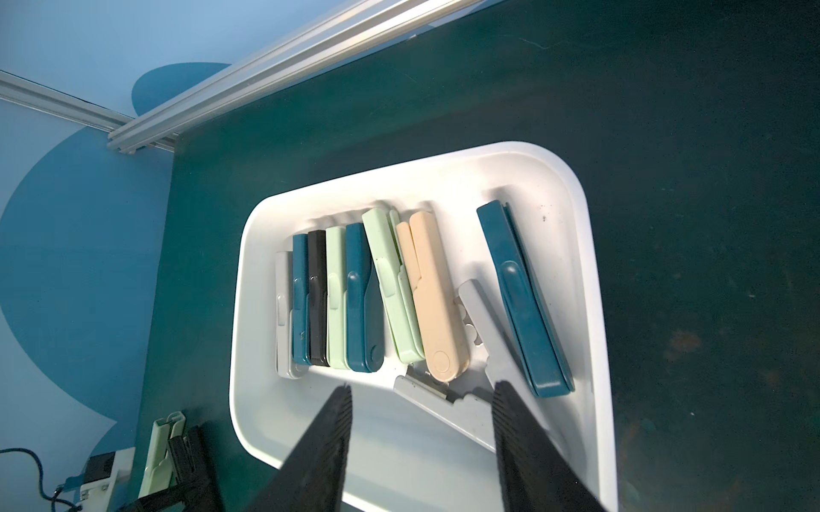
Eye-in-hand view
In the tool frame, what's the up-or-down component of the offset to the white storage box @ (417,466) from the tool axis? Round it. down: 18 centimetres
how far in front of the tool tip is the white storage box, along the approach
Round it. 8 centimetres
